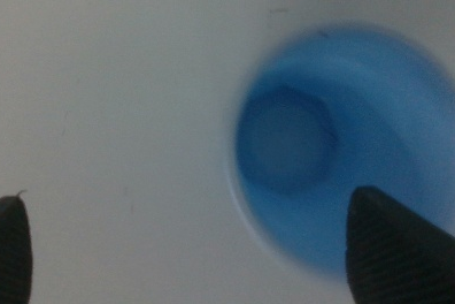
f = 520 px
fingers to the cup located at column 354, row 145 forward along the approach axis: 4 in
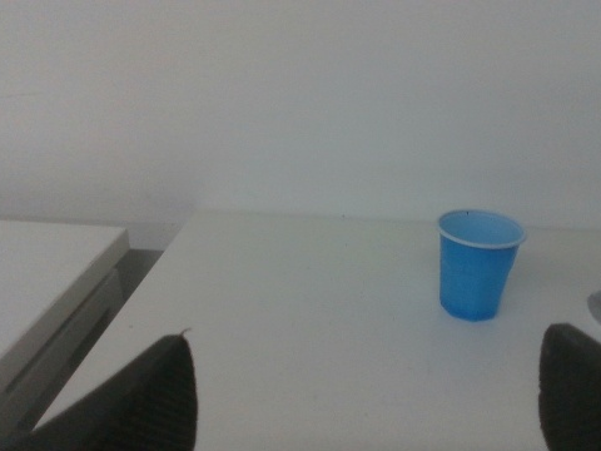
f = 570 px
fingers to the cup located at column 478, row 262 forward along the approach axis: 12 in
